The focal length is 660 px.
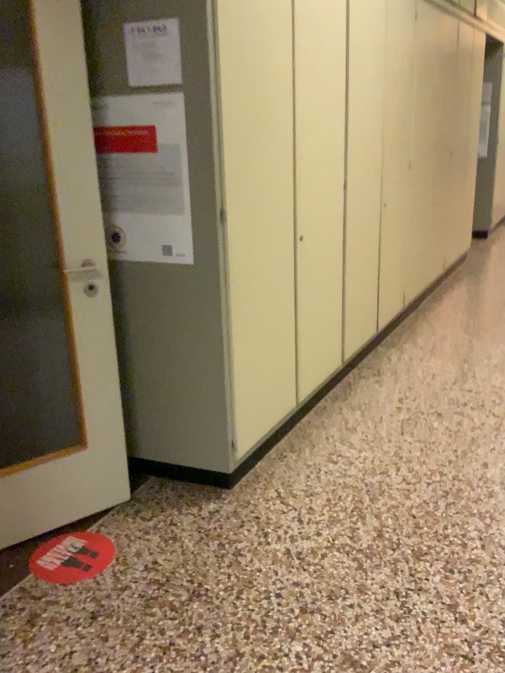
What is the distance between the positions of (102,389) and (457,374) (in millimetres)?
2183

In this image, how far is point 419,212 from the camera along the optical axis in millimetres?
4951

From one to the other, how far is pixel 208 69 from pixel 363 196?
175 centimetres

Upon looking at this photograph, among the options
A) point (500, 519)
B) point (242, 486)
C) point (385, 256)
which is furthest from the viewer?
point (385, 256)

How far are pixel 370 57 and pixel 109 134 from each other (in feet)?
6.16

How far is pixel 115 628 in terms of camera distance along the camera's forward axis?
1980 millimetres

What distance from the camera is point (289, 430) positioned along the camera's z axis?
10.4 feet

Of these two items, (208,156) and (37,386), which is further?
(37,386)

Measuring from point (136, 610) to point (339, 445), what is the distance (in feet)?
4.26

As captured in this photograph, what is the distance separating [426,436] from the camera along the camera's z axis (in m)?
3.12

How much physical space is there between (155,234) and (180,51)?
632mm

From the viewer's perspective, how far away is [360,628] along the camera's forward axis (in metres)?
1.97

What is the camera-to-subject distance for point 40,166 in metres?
2.20

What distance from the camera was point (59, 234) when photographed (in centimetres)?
223

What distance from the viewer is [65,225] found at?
7.35 ft

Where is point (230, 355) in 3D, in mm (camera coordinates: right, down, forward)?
(-86, 74, 2574)

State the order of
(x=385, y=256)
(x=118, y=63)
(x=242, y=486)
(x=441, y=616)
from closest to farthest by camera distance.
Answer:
(x=441, y=616)
(x=118, y=63)
(x=242, y=486)
(x=385, y=256)

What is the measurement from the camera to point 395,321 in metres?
4.77

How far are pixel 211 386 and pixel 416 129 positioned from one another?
295cm

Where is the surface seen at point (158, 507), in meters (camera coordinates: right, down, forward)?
(-0.37, 0.68, 2.63)

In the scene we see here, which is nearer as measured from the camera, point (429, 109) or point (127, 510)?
point (127, 510)

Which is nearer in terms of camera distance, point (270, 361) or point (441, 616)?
point (441, 616)

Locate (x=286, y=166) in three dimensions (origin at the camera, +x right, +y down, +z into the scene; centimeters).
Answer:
(14, -72, 280)
